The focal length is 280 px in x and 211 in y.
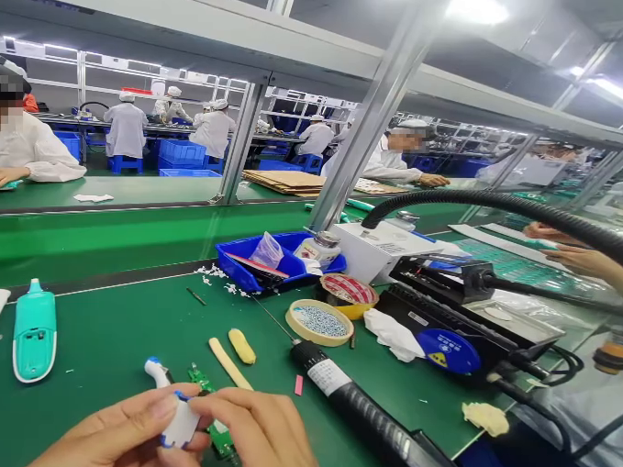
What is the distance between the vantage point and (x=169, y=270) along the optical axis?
44.6cm

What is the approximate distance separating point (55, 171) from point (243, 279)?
2.361 feet

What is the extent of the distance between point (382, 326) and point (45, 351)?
0.433 metres

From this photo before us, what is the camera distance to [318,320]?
1.532 ft

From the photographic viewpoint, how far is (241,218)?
952 millimetres

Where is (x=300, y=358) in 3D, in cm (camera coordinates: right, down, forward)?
(-1.7, 19.0, 37.2)

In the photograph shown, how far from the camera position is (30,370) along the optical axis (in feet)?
0.684

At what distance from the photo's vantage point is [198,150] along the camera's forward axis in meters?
2.986

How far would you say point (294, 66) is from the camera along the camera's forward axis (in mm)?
658

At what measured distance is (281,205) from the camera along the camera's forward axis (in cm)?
103.3

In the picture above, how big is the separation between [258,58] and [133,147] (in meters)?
2.767

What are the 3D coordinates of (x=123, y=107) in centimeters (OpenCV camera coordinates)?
(-182.9, -174.7, 235.5)

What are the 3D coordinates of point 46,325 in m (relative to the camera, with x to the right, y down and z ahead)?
(-0.283, 0.146, 0.250)

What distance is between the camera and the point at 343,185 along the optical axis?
60.2 cm

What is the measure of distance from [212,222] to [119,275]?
0.513 metres

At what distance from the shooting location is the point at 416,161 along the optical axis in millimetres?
8944
